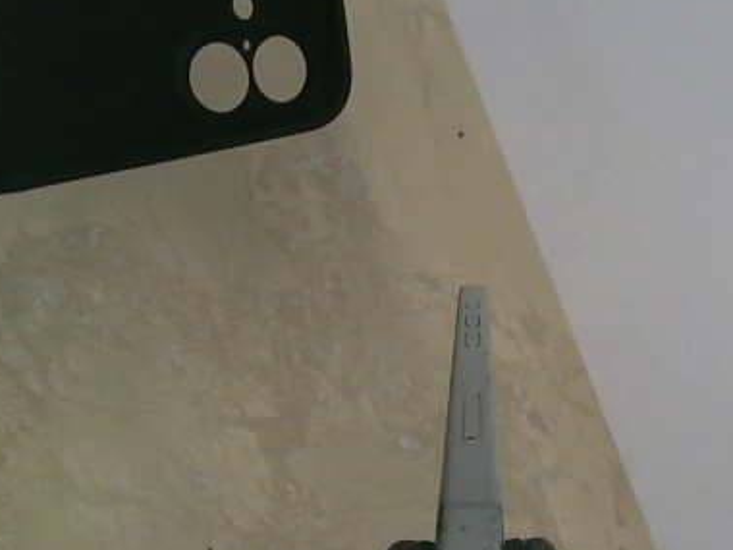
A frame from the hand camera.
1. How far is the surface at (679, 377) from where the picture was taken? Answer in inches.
Approximately 18.7 inches.
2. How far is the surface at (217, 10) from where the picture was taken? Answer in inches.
Approximately 7.6 inches.
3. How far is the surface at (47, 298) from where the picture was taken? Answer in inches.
Approximately 11.6 inches.
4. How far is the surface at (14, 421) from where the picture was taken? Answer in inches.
Approximately 10.7 inches.
